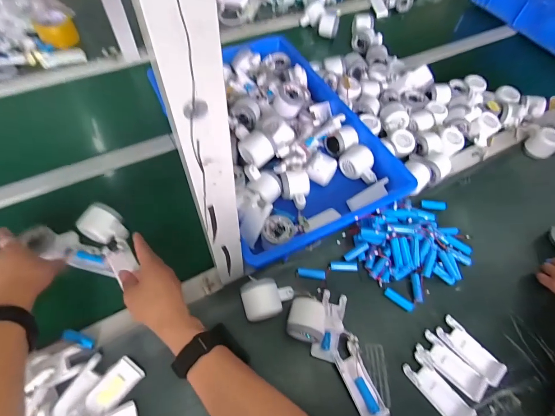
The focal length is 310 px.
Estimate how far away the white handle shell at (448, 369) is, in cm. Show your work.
Edges: (417, 345), (481, 398)
True size ≈ 13.1 cm
Size in pixels = √((481 − 417)² + (398 − 345)²) = 83 px
Distance = focal length × true size / size in pixels = 310 × 13.1 / 83 = 48.9 cm
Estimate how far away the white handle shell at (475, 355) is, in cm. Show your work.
Edges: (438, 327), (499, 383)
True size ≈ 13.0 cm
Size in pixels = √((499 − 438)² + (383 − 327)²) = 83 px
Distance = focal length × true size / size in pixels = 310 × 13.0 / 83 = 48.6 cm
